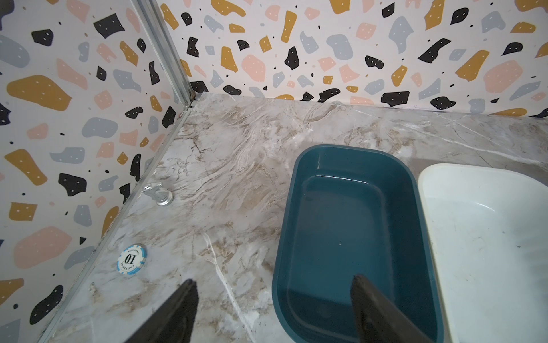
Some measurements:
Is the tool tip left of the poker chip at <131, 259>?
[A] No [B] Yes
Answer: A
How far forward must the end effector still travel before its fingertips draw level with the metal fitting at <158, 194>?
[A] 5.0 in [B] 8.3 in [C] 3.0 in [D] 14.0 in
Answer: B
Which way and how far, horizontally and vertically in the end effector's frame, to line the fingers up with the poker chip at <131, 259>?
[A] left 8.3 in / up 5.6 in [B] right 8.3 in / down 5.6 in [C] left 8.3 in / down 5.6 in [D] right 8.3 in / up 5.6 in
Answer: C
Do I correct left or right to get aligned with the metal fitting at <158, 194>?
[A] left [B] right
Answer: A
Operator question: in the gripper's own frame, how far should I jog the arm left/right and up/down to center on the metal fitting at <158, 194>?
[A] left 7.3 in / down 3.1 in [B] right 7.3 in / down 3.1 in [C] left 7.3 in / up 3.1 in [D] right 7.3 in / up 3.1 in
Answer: A
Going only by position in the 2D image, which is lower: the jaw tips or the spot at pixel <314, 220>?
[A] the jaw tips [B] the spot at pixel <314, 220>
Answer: A
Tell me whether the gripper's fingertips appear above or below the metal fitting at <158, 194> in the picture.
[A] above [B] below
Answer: B
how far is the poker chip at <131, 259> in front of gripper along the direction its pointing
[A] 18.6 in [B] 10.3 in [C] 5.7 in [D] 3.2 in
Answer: C
